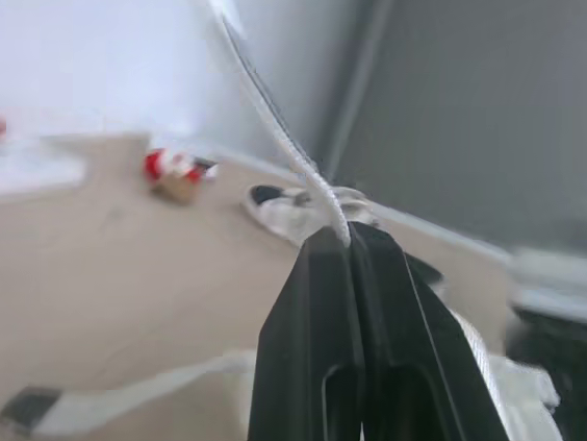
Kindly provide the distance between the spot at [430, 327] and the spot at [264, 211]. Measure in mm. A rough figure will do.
453 mm.
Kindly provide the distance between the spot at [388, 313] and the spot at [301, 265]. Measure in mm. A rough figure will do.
17 mm.
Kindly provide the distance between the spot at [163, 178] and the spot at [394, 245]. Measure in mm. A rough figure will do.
512 mm.
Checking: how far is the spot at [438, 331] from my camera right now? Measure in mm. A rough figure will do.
61 mm.
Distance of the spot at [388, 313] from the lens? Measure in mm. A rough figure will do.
63 mm.
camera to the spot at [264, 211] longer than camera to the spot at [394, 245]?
Yes.
